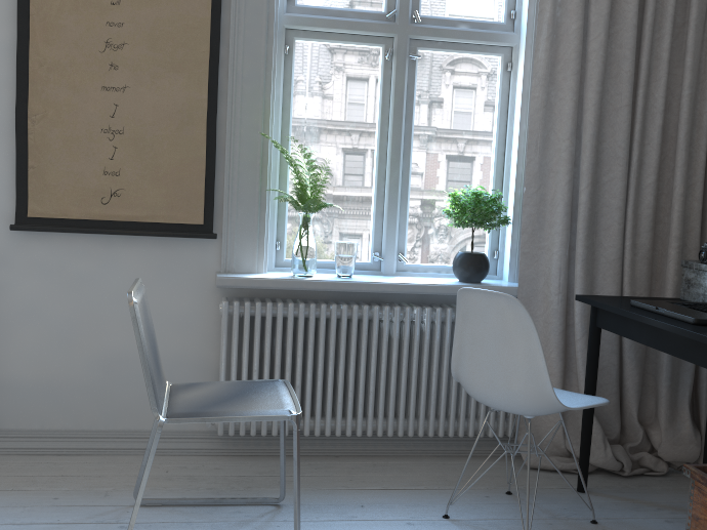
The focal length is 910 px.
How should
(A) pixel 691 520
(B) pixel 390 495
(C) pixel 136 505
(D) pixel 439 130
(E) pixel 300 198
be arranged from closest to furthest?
1. (C) pixel 136 505
2. (A) pixel 691 520
3. (B) pixel 390 495
4. (E) pixel 300 198
5. (D) pixel 439 130

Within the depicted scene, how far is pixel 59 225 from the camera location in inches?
139

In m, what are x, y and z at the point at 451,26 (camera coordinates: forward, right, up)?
(3.85, 0.41, 1.01)

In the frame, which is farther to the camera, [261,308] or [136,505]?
[261,308]

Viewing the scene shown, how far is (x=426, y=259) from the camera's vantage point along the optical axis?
156 inches

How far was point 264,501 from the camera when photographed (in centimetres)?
317

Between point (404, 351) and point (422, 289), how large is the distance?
269 mm

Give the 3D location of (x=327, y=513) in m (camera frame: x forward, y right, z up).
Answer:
(3.12, -0.09, -0.86)

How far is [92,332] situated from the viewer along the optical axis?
3634 millimetres

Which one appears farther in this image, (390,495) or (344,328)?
(344,328)

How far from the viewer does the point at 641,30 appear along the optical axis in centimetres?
368

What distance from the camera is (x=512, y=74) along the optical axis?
3.89 metres

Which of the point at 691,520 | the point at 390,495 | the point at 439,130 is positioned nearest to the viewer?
the point at 691,520

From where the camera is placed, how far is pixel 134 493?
3.09 metres

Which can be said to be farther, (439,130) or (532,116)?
(439,130)

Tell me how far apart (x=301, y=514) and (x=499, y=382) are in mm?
820

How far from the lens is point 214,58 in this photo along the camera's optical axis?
357 cm

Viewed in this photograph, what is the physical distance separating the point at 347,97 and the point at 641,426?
6.00ft

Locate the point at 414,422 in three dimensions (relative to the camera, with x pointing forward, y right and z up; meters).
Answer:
(3.78, 0.25, -0.66)

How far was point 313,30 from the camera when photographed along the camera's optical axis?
12.3 ft

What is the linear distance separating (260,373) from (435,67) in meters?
1.49

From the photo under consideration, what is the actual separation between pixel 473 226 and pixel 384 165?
480 millimetres

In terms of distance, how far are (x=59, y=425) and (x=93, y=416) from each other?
0.45 feet
